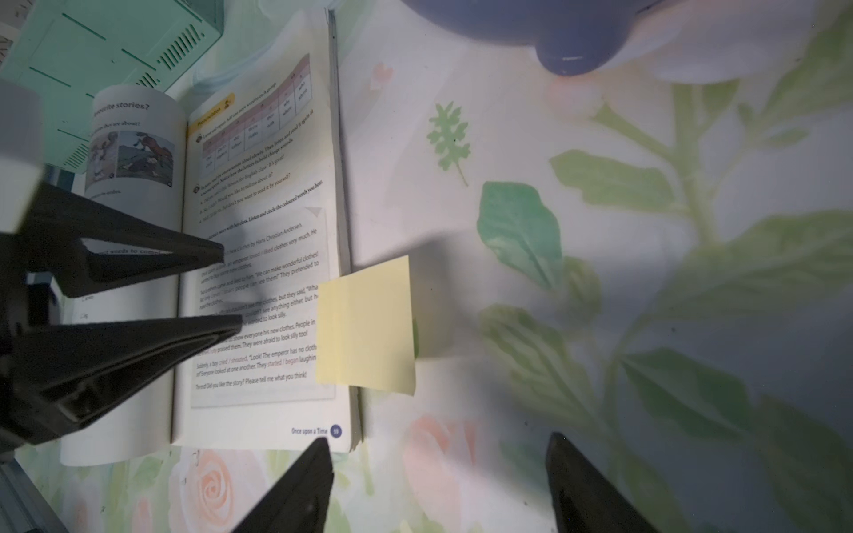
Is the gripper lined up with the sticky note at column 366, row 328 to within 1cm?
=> nope
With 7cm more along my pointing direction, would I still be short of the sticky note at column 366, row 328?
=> nope
